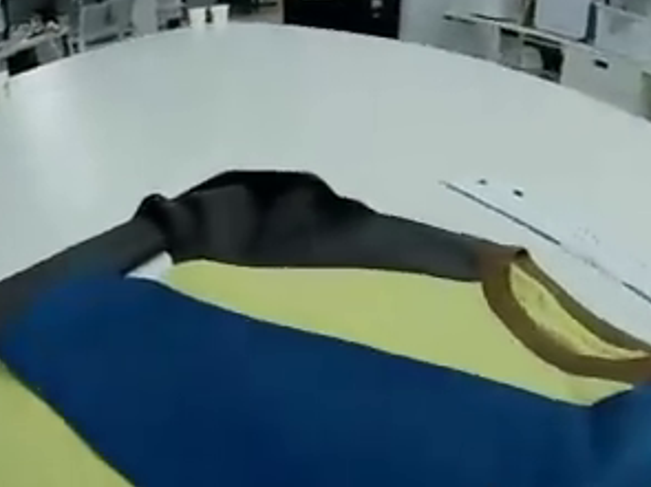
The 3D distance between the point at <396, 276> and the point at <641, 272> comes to 0.196m.
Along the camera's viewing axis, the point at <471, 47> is 2.649m out.
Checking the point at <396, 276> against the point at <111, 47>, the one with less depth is the point at <396, 276>.
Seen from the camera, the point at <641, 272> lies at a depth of 0.294m.
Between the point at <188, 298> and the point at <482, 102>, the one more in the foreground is the point at <188, 298>.
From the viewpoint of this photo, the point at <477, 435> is 0.177m away.
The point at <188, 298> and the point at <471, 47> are 2.890m apart.
